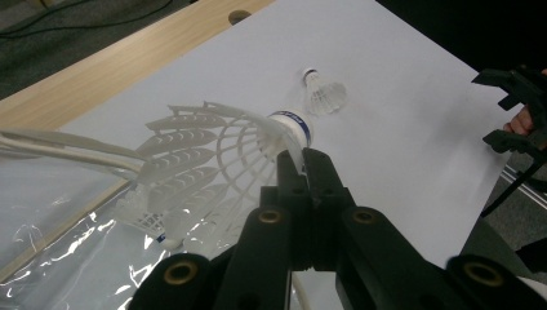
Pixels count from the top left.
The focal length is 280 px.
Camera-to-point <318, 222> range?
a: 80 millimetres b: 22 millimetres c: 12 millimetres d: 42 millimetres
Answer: a
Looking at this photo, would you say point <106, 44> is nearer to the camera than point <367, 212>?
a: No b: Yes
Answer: a
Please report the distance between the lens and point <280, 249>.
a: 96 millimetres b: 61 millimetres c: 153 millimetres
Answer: b
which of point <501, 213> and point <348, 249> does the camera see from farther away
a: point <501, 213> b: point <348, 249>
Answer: a
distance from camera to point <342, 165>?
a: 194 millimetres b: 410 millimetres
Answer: b
